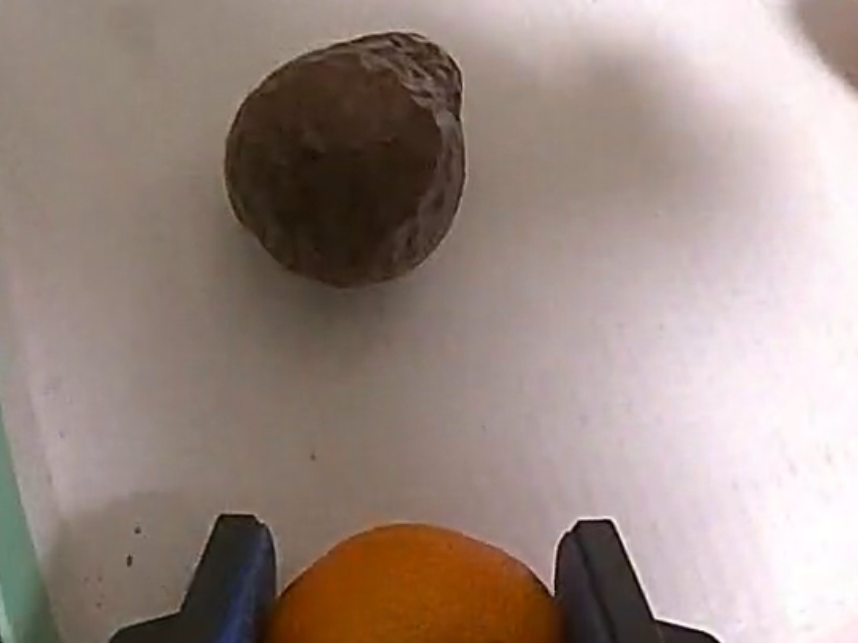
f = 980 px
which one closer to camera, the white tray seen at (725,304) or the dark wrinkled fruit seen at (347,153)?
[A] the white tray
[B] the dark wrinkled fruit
[B]
